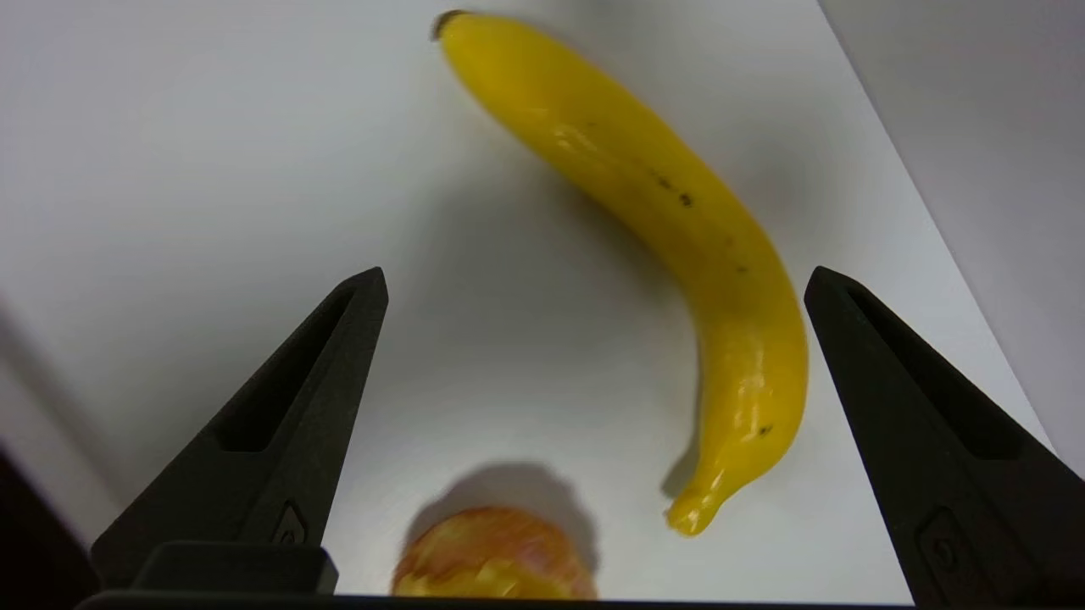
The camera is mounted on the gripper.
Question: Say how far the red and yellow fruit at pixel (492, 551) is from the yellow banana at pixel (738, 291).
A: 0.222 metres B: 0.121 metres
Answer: B: 0.121 metres

